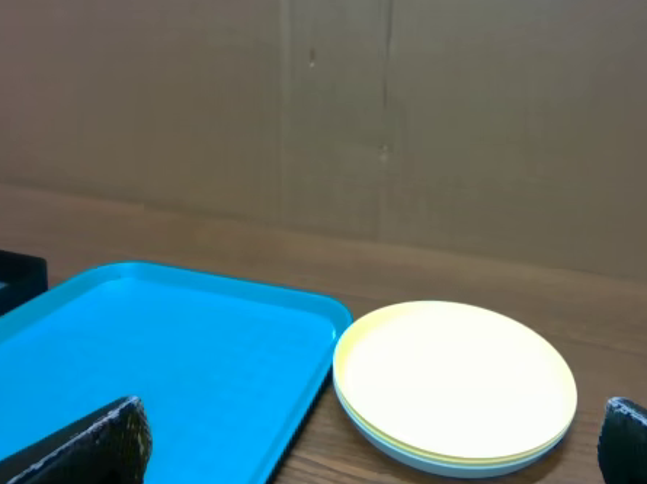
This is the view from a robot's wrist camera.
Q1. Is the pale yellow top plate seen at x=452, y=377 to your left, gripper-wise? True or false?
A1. False

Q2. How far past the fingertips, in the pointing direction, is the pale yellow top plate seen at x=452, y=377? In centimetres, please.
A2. 23.7

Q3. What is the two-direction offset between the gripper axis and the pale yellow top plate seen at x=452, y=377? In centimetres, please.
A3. right by 6.4; down by 18.5

